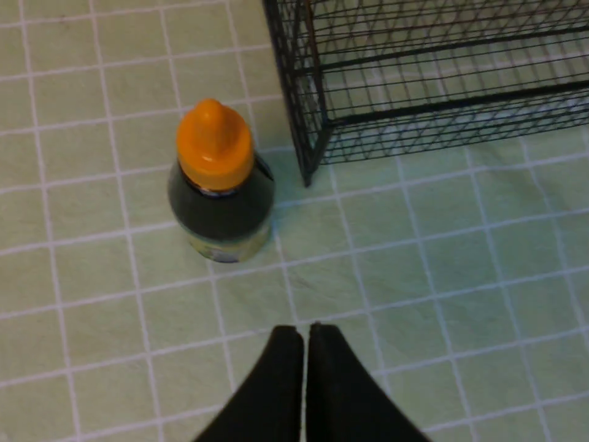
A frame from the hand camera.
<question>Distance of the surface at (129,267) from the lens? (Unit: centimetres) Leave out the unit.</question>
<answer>35.6</answer>
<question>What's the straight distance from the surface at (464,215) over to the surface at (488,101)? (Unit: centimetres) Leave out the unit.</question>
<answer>12.1</answer>
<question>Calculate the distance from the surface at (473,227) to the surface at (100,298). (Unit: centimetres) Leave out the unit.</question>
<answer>25.1</answer>
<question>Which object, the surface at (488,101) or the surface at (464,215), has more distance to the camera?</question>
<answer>surface at (464,215)</answer>
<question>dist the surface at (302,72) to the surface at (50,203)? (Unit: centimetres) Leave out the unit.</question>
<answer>18.4</answer>
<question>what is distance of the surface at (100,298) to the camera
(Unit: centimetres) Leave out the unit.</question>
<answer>34.9</answer>
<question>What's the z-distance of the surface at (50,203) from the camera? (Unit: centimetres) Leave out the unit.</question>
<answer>36.2</answer>
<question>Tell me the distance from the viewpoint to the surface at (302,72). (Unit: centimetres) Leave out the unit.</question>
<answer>35.2</answer>
